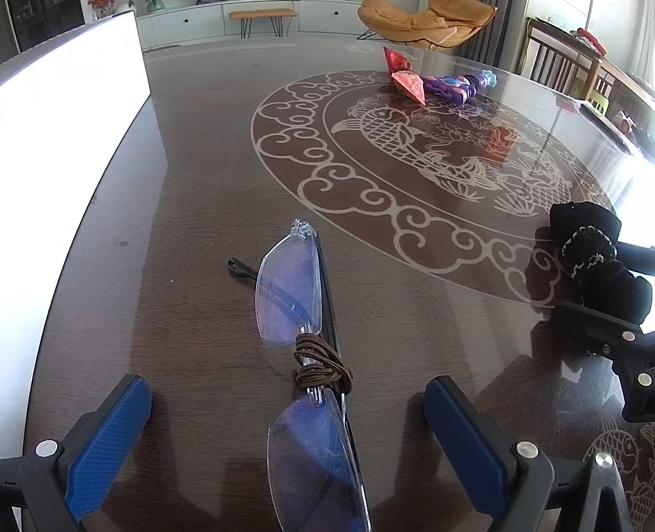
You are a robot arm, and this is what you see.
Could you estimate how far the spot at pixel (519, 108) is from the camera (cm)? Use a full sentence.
In camera coordinates, the spot at pixel (519, 108) has a depth of 33.7 cm.
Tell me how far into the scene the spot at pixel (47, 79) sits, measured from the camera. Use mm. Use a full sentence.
Along the camera's viewing axis, the spot at pixel (47, 79) is 98 mm out.
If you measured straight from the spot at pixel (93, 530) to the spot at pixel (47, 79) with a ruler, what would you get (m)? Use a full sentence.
A straight line from the spot at pixel (93, 530) to the spot at pixel (47, 79) would be 0.204 m long.
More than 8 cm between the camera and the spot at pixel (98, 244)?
yes
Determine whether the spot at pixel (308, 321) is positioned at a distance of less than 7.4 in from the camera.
yes
